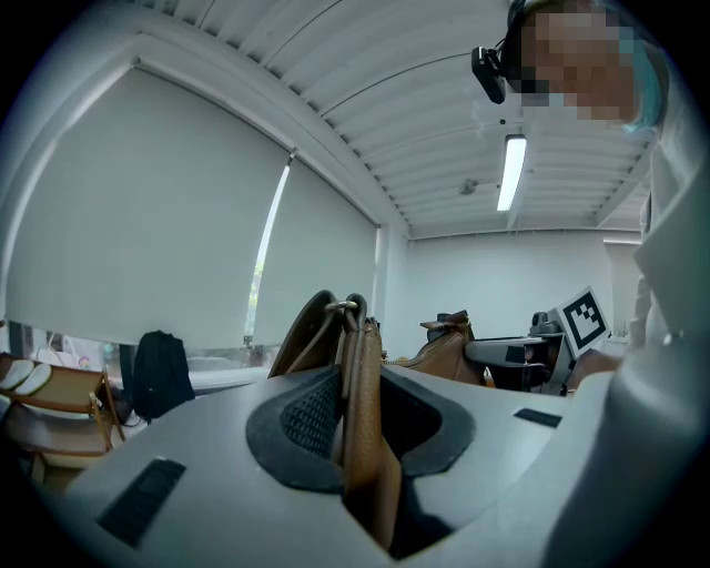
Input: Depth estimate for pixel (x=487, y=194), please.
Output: Pixel (x=487, y=194) sits about 76.4 inches away.
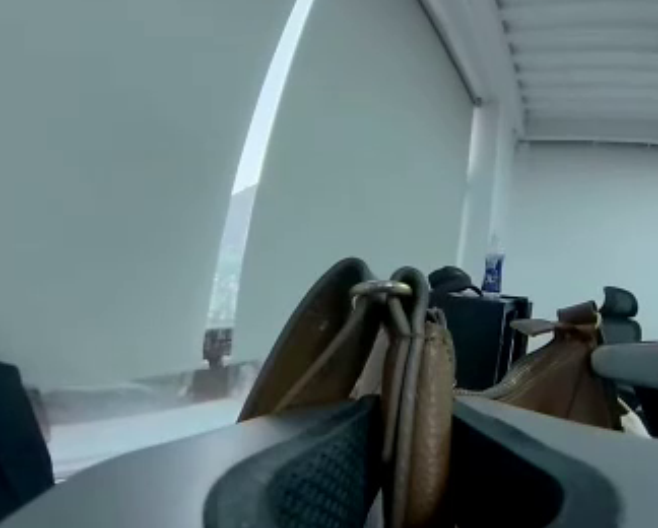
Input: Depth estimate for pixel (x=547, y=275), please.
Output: Pixel (x=547, y=275) sits about 96.0 inches away.
